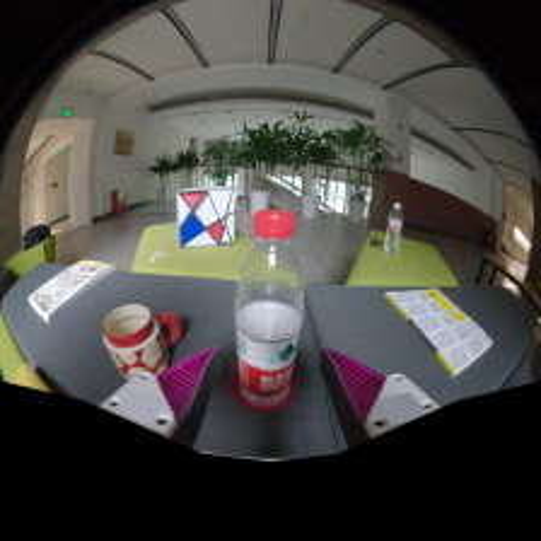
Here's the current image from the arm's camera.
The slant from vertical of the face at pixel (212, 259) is 89°.
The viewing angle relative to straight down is 66°.
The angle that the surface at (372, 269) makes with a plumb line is 88°.
